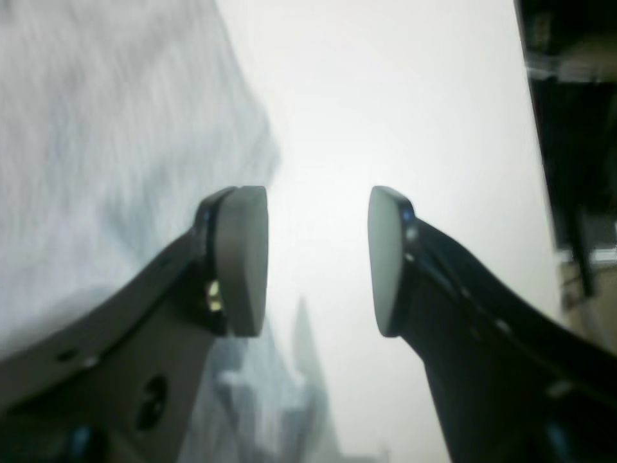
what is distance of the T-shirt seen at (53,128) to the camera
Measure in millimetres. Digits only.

200

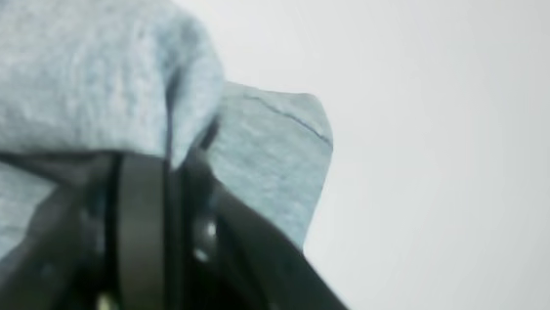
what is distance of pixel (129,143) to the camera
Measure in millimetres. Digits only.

109

